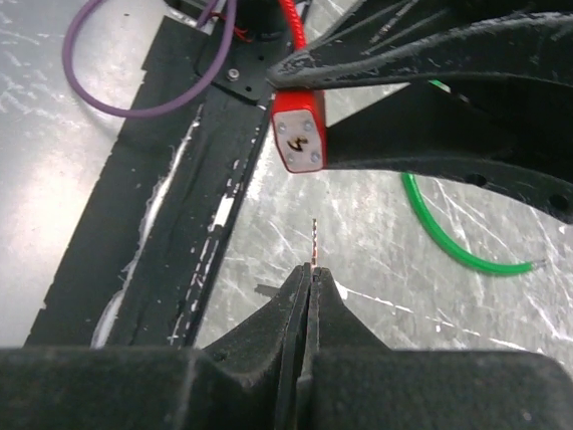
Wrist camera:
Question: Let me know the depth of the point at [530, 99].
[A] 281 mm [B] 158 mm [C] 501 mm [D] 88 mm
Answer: B

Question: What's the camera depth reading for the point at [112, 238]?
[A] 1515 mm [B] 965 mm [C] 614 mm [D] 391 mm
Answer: D

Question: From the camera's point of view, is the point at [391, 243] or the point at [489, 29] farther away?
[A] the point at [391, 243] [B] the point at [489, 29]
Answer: A

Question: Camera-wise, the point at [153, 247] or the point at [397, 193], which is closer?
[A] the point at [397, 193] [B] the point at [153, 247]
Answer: B

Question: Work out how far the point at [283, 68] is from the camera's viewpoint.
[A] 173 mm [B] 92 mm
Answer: A

